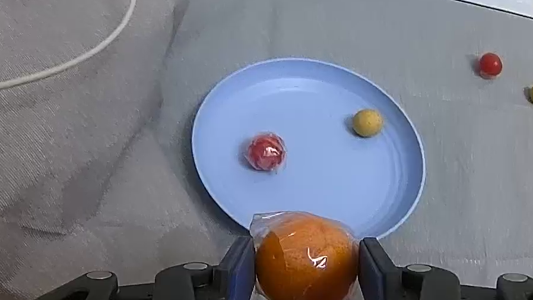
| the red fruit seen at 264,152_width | 0.031 m |
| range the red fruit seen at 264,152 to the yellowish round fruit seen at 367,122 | 0.104 m |
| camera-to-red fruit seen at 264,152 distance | 0.353 m |
